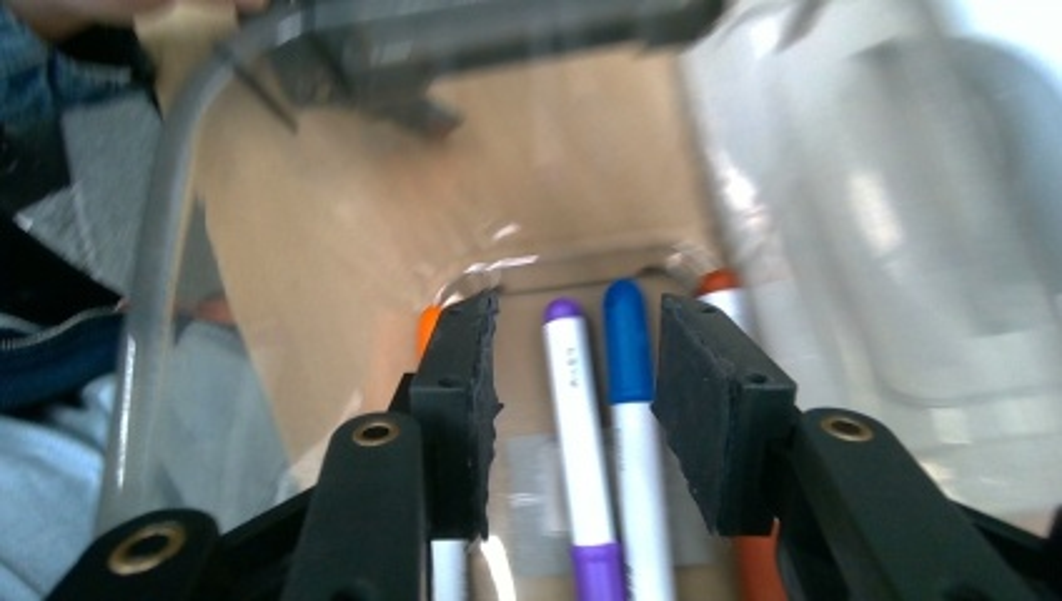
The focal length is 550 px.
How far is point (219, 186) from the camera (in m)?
0.127
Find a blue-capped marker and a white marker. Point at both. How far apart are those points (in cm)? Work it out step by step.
Blue-capped marker: pixel (642, 509), depth ≈ 18.2 cm
White marker: pixel (594, 547), depth ≈ 18.2 cm
Difference across the image ≈ 2.0 cm
Depth difference = 18.2 - 18.2 = 0.0 cm
Distance = √(difference across the image² + depth difference²) = √(2.0² + 0.0²) = 2.0 cm
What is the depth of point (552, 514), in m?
0.202
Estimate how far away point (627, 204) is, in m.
0.238
